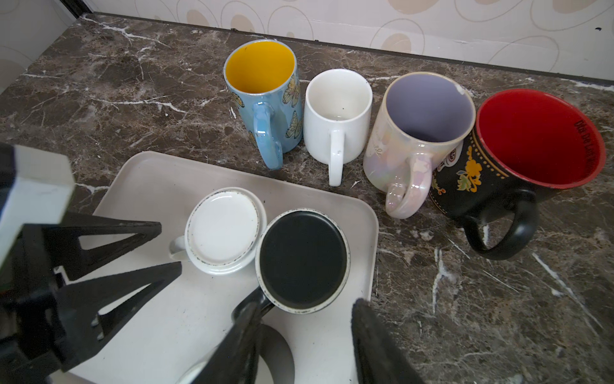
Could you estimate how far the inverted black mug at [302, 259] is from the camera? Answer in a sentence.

The depth of the inverted black mug at [302, 259] is 7.0 inches.

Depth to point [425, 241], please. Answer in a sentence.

Point [425, 241] sits 10.7 inches from the camera.

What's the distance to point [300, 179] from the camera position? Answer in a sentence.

Relative to the camera, point [300, 179] sits at a depth of 12.5 inches.

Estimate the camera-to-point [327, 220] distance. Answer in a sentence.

Point [327, 220] has a depth from the camera of 7.3 inches.

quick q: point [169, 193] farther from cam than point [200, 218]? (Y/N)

Y

